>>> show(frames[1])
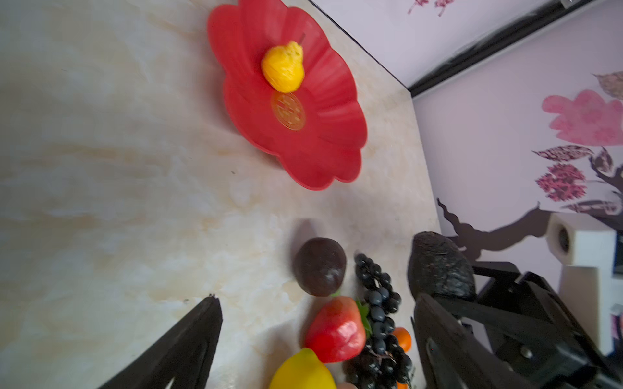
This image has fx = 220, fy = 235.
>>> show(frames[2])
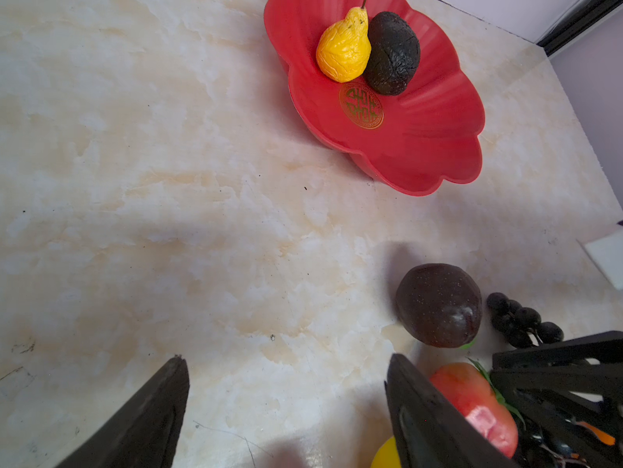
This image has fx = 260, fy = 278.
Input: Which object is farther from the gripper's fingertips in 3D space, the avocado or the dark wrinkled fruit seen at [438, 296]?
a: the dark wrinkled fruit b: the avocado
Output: b
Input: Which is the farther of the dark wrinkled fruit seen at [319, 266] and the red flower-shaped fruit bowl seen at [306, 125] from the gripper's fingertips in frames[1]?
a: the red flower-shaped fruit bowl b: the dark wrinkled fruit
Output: a
